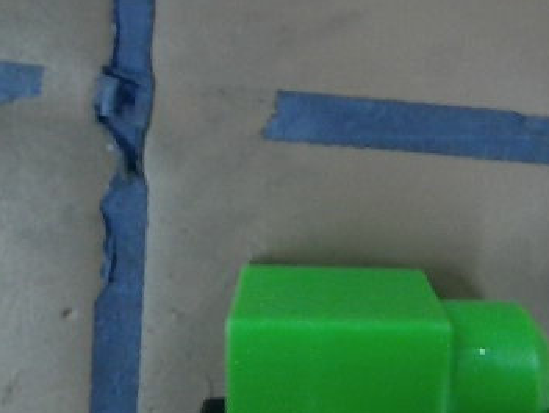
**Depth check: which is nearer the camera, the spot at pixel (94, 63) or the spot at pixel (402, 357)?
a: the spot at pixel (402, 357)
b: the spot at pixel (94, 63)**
a

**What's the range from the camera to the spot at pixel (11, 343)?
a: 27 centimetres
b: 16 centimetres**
b

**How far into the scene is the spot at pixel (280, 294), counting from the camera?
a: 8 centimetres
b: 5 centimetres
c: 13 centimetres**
c

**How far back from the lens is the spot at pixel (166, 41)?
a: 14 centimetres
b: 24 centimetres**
a

